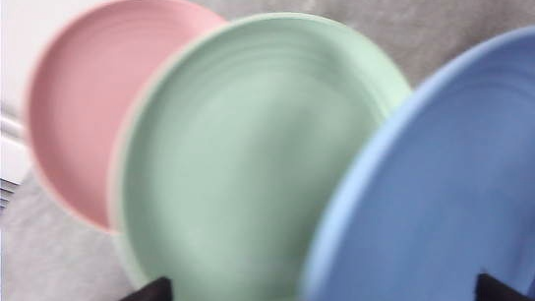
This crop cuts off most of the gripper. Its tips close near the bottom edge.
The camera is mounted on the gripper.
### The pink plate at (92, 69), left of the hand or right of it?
Left

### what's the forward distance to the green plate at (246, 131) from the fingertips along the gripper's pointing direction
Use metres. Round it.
0.15 metres

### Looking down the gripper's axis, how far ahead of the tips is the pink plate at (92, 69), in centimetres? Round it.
26 centimetres

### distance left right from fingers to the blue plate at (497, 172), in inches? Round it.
Right: 3 inches

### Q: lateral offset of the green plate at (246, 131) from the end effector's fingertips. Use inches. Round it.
Left: 2 inches

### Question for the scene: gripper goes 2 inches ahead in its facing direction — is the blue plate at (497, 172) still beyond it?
Yes

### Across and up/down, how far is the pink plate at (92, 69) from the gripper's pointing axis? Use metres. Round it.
Left: 0.18 metres, then up: 0.03 metres

